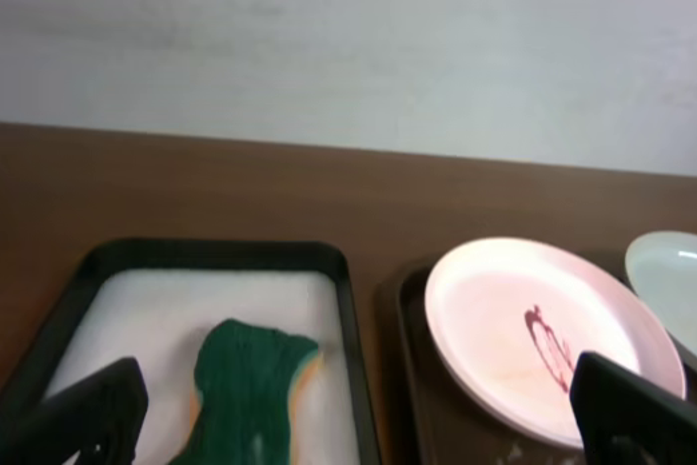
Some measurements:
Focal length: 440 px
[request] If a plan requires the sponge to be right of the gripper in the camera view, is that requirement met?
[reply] No.
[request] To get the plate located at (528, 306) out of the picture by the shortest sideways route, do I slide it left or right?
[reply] Right.
